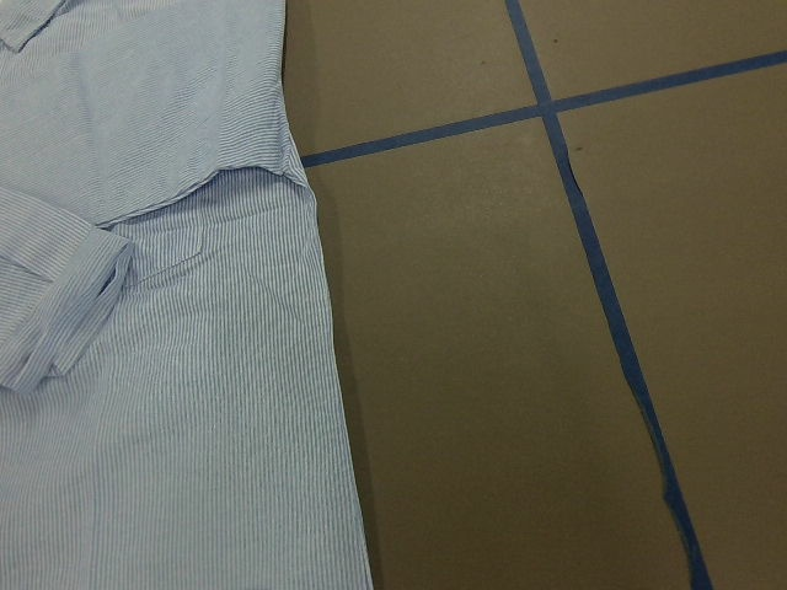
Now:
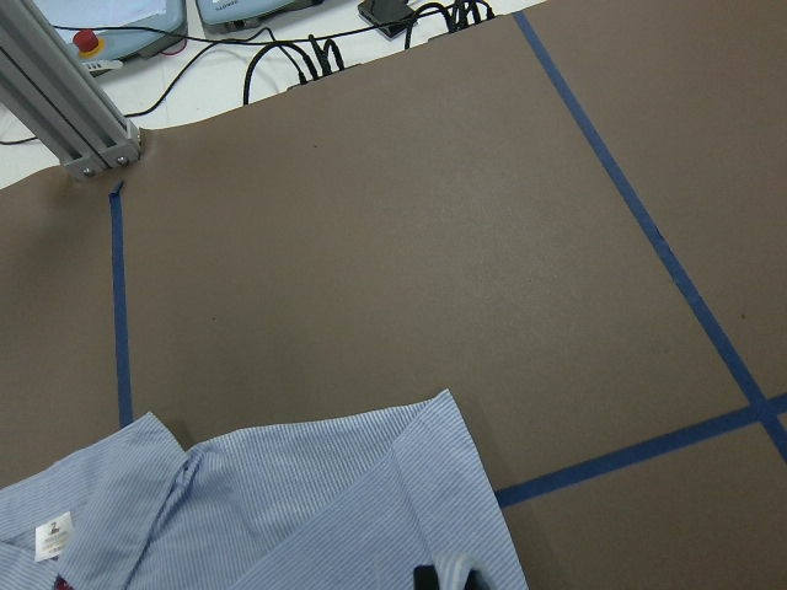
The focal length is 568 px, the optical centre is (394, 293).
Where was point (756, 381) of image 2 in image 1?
[549, 87]
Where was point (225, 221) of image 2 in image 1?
out of view
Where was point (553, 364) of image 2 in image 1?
[388, 67]
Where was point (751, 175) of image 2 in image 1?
out of view
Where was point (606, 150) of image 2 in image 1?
out of view
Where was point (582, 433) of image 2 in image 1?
[395, 117]
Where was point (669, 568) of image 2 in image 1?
[434, 210]
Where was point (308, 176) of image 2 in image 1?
out of view
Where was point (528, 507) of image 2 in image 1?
[336, 166]
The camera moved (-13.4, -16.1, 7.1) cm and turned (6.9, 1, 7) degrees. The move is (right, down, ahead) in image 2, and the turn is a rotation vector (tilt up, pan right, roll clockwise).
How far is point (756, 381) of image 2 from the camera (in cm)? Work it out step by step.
Match in image 1: (549, 87)
Lens distortion: small
With the camera's turn undone = (549, 87) rotated by (-6.9, -1, -7) degrees = (512, 146)
Shift in x = 512 - 756 = -244 px
Pixels from centre = 512 - 394 = 118 px
Depth = (focal length * move right - pixels from centre * move ahead) / shift = (568 * (-13.4) - 118 * 7.1) / (-244) = (-7611.2 - 837.8) / (-244) = -8449 / (-244) = 34.6 cm
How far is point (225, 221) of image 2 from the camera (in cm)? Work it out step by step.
Match in image 1: out of view, so can't triangulate
Depth ≈ 47.5 cm
